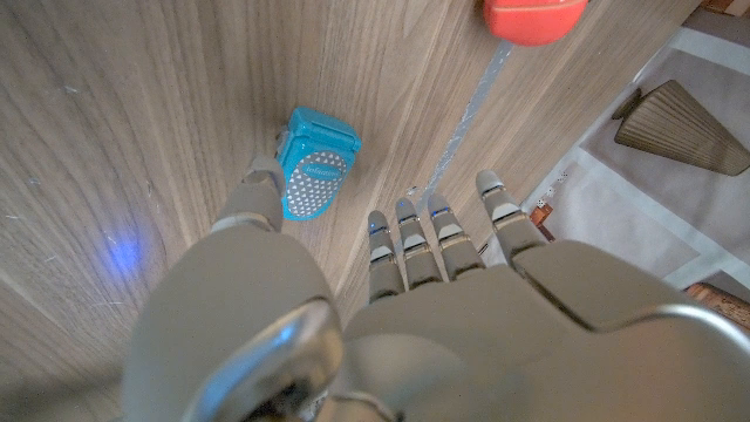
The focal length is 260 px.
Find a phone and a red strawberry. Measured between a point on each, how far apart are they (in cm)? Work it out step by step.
Phone: at (314, 179), depth ≈ 18.8 cm
Red strawberry: at (533, 18), depth ≈ 15.8 cm
Offset in the image plane ≈ 16.5 cm
Depth offset = 18.8 - 15.8 = 3.0 cm
Straight-line distance = √(offset in the image plane² + depth offset²) = √(16.5² + 3.0²) = 16.8 cm
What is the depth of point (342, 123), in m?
0.19
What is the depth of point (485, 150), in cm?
30.4
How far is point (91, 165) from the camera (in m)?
0.15
